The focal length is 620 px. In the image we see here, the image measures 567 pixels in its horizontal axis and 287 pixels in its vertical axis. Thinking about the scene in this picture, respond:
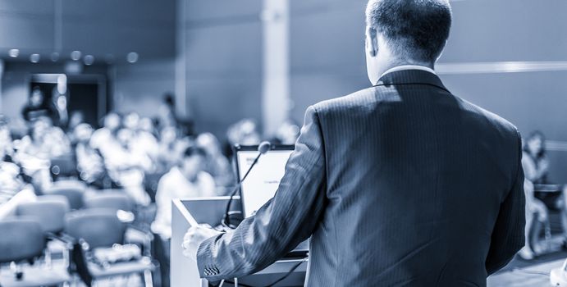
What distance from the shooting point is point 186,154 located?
5.68 meters

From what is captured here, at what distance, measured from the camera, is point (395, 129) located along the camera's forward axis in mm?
1300

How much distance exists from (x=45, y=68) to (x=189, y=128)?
4291mm

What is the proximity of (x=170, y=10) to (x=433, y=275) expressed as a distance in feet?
40.6

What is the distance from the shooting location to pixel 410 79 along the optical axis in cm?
135

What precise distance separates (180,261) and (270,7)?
9248 millimetres

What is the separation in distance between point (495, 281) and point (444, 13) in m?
2.95

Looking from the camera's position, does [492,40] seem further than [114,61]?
No

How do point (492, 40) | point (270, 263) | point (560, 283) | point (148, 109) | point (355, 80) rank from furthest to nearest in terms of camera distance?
1. point (148, 109)
2. point (355, 80)
3. point (492, 40)
4. point (560, 283)
5. point (270, 263)

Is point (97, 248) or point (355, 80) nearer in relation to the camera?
point (97, 248)

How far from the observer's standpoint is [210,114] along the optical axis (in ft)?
41.2

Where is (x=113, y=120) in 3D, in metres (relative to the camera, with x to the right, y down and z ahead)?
(-3.01, -0.40, 11.09)

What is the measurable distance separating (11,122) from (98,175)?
5.71 meters

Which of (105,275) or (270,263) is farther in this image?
(105,275)

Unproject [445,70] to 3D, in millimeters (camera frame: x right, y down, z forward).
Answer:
(2197, -987, 8492)

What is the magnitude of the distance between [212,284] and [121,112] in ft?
41.5

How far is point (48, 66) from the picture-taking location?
14.1m

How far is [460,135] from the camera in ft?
4.42

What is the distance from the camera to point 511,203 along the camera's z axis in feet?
4.75

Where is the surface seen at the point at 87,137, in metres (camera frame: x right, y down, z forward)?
(-3.28, -0.10, 10.46)

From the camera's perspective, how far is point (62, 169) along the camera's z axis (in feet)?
30.0

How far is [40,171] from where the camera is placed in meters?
7.54

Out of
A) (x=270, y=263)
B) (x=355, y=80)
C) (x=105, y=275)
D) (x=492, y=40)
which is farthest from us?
(x=355, y=80)
